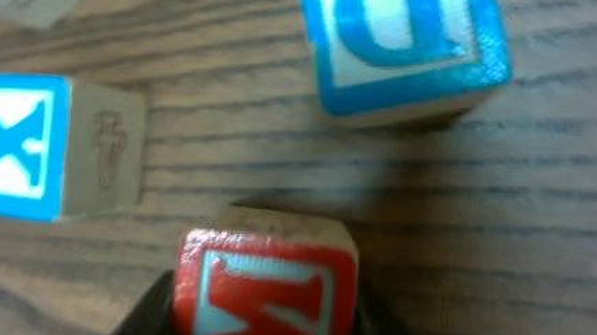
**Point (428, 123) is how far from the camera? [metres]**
0.099 m

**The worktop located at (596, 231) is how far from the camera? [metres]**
0.093 m

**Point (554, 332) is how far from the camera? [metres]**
0.096 m

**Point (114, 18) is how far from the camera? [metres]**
0.117 m

